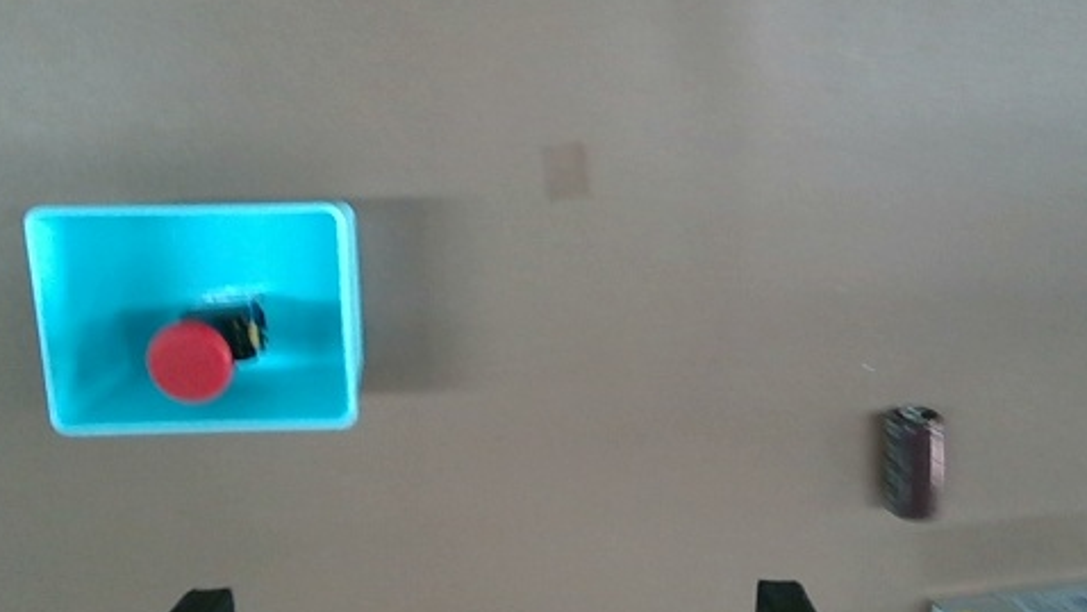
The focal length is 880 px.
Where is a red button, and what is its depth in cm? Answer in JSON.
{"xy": [189, 356], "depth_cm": 40.8}
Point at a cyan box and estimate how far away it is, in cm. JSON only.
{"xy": [119, 274], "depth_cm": 47.4}
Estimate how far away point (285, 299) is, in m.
0.487
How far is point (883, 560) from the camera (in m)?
0.542
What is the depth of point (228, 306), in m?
0.461
